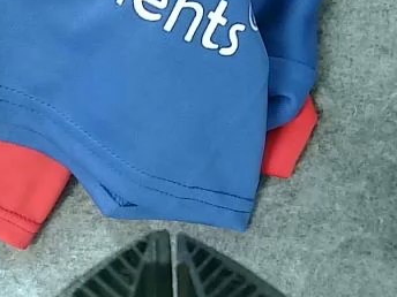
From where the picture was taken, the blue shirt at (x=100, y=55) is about 0.203 m away.
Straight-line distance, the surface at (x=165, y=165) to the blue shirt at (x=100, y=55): 0.053 m.
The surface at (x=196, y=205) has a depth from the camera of 0.241 m.
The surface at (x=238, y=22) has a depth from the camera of 0.197 m.
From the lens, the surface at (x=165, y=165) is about 0.221 m away.
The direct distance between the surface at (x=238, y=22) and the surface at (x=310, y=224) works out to 0.118 m.
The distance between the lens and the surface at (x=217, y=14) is 0.194 m.
